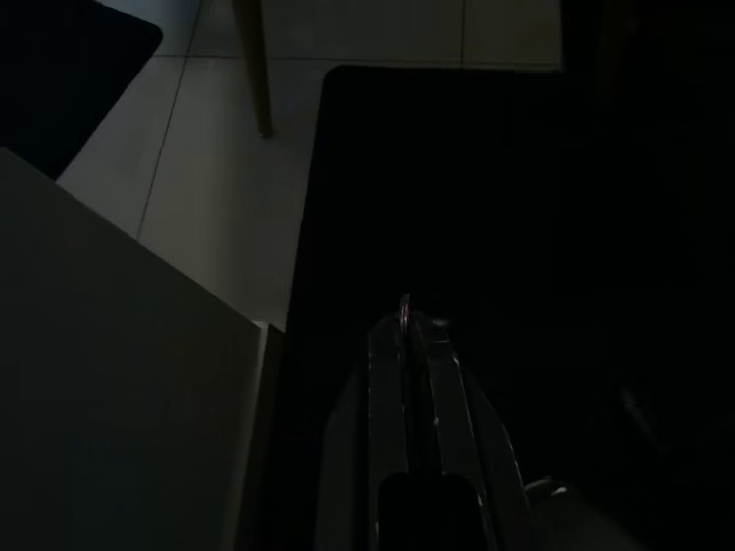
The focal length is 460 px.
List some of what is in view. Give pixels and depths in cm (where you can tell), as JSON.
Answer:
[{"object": "black mat", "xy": [461, 207]}, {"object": "grey panel", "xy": [115, 379]}, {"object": "keys", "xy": [404, 307], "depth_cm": 10.4}]

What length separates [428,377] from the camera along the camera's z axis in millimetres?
81

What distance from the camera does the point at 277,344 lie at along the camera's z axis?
76.4 cm

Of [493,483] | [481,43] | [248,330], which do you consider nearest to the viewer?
[493,483]

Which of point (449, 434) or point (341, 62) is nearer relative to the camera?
point (449, 434)

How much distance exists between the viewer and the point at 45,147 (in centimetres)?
90.4

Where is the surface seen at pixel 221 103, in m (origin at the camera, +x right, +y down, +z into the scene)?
(-0.296, -0.352, 0.923)

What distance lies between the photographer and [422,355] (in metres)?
0.087

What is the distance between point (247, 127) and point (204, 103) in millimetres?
113

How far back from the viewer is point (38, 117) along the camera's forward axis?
0.925 metres

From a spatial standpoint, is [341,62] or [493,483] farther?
[341,62]

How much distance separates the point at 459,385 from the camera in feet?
0.263

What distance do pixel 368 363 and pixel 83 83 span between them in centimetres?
112.7

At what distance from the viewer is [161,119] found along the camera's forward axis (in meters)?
0.931

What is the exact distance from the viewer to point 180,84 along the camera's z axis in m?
0.948

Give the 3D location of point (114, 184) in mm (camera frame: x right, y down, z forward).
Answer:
(-497, -184, 894)

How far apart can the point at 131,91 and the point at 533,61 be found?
2.698ft
